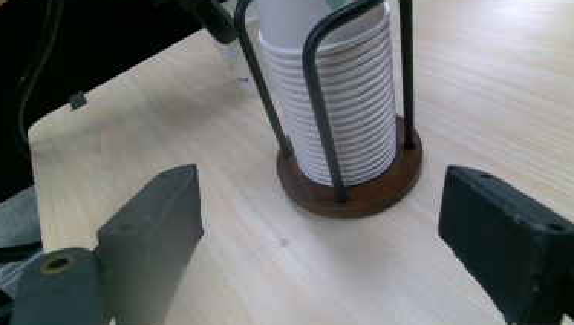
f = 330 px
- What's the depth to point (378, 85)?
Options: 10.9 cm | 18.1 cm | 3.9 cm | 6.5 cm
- 18.1 cm
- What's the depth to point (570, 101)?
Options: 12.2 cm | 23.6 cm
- 23.6 cm
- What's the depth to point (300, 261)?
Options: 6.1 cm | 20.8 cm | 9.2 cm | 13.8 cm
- 20.8 cm
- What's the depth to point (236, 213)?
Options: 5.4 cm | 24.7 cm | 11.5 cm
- 24.7 cm
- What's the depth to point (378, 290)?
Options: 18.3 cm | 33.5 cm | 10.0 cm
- 18.3 cm
